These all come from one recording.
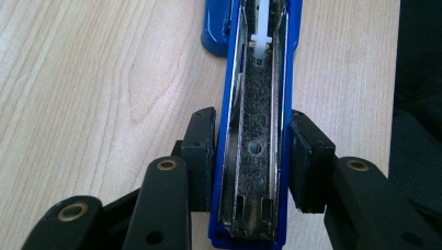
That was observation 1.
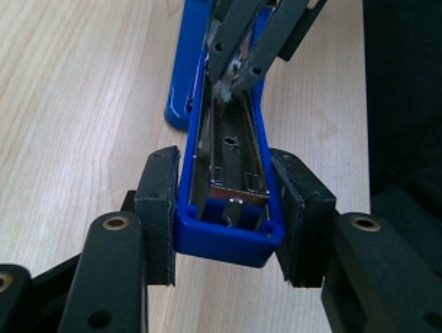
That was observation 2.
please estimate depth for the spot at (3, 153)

The range from the camera to the spot at (3, 153) is 5.7 in.

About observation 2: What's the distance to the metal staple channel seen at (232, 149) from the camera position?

The estimated depth of the metal staple channel seen at (232, 149) from the camera is 3.5 in.

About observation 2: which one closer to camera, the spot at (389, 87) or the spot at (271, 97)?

Measured from the camera, the closer of the spot at (389, 87) and the spot at (271, 97) is the spot at (271, 97).

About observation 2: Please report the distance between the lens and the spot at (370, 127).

The camera sees the spot at (370, 127) at a depth of 11.6 in.

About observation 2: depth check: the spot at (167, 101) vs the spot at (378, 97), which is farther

Of the spot at (167, 101) and the spot at (378, 97), the more remote from the camera is the spot at (378, 97).

